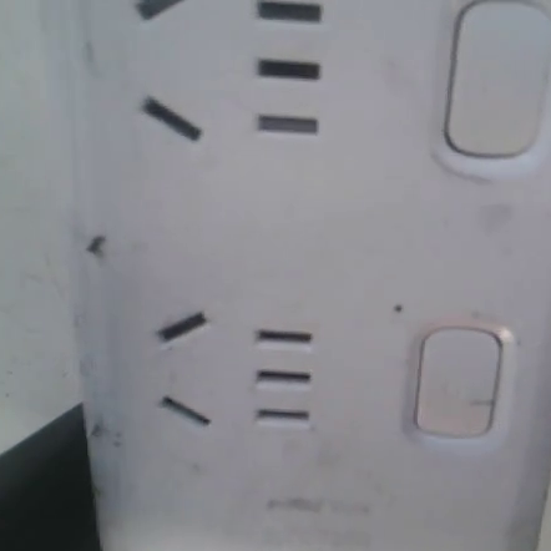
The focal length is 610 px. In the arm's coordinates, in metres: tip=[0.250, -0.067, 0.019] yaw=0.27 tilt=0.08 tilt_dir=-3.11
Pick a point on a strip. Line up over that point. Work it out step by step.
Strip: at (328, 238)
Going straight down, the gripper lands at: (370, 435)
Error right in the image ≈ -0.004 m
Error up in the image ≈ 0.048 m
Image right, in the arm's axes = (cos(yaw), sin(yaw)) = (cos(0.27), sin(0.27)) = (0.964, 0.267)
Image up, in the arm's axes = (-sin(yaw), cos(yaw)) = (-0.267, 0.964)
Move = error right × image right + error up × image up = -0.004 × (0.964, 0.267) + 0.048 × (-0.267, 0.964) = (-0.017, 0.045) m
Goal = tip + move = (0.250, -0.067) + (-0.017, 0.045) = (0.233, -0.022) m
Distance to move = √((-0.017)² + 0.045²) = 0.048 m
Lined up before the move (within 0.02 m)? 0.048 ≥ 0.02, so no
